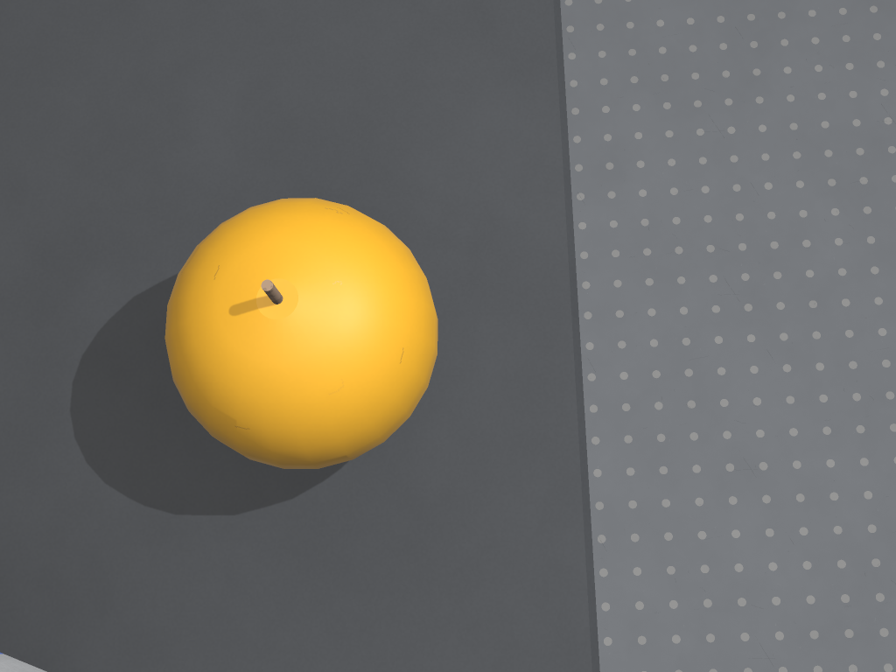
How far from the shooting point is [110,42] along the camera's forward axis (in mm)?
356

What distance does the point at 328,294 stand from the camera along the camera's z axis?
0.271m

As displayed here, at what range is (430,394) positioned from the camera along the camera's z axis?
1.060ft

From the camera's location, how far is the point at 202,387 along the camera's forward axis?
27.7 cm

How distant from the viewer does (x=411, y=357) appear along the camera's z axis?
28.1 centimetres

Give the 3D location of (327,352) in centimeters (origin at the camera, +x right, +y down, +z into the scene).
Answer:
(-2.6, 0.4, 26.9)

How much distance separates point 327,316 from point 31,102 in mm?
139

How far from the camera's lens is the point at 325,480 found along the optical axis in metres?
0.319

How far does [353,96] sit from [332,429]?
112 mm

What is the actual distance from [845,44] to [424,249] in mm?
1019

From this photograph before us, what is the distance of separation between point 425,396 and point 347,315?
0.058m

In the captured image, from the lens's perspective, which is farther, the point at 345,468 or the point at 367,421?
the point at 345,468

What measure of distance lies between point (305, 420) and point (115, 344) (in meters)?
0.085

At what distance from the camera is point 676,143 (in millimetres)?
1220

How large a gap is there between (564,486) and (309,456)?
7.0cm

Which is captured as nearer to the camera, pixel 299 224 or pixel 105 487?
pixel 299 224

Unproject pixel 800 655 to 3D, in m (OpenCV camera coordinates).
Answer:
(0.309, 0.281, 1.091)

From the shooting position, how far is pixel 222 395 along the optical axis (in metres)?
0.274

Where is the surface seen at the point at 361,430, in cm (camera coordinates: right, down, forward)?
(-1.9, 2.1, 28.0)

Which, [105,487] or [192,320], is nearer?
[192,320]

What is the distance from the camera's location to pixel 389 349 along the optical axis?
0.275m
